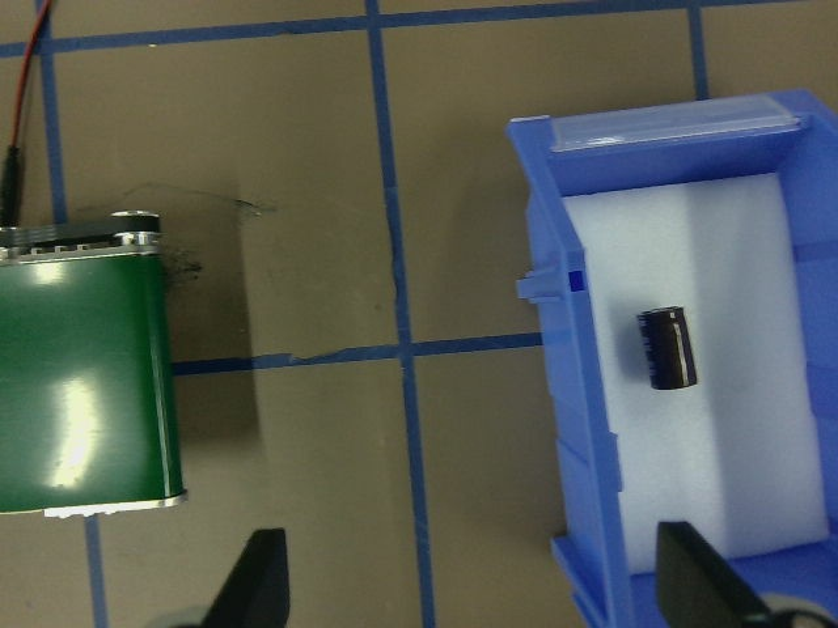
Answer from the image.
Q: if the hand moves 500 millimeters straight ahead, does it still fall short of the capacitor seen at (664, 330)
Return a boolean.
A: false
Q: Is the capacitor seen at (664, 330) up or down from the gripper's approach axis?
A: Go up.
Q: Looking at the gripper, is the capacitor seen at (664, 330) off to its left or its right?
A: The answer is right.
